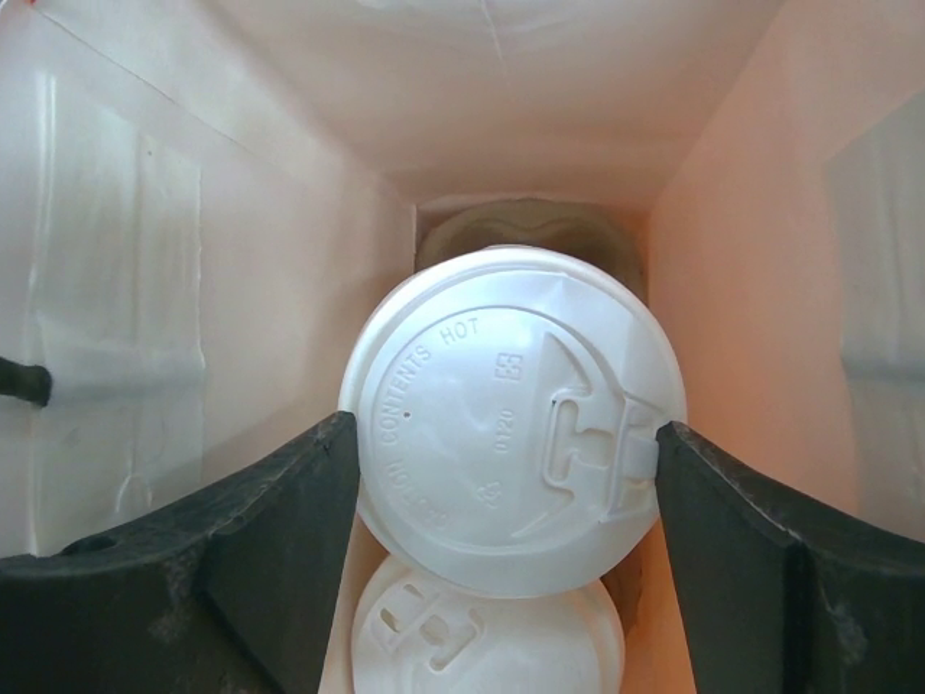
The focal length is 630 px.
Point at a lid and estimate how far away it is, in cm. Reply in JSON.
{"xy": [512, 391], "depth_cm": 14.4}
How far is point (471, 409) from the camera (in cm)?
14.4
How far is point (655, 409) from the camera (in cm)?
14.6
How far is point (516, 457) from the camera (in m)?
0.145
